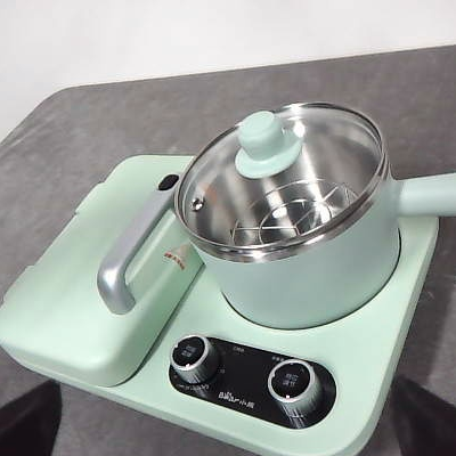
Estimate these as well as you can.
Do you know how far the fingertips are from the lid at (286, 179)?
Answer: 26.1 centimetres, roughly.
